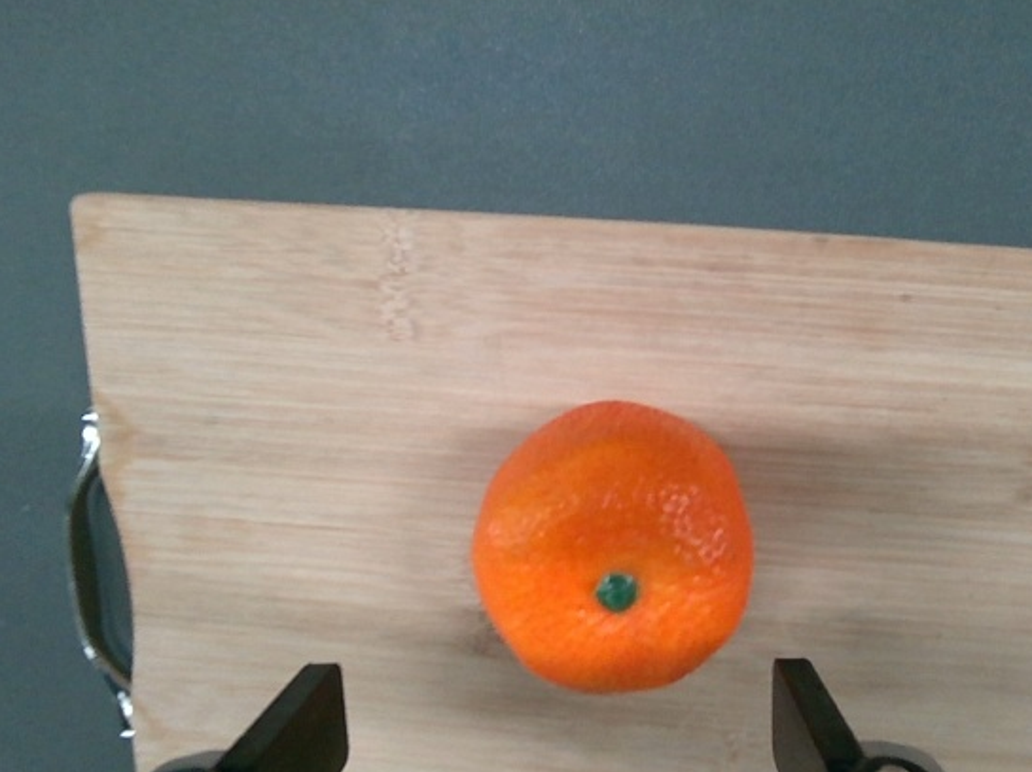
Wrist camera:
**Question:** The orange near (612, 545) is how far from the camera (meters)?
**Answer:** 0.153 meters.

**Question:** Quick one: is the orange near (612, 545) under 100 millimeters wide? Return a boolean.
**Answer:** True

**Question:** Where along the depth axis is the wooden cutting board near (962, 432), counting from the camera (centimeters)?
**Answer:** 19.7 centimeters.

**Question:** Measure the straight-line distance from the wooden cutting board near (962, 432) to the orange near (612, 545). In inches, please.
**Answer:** 4.2 inches.

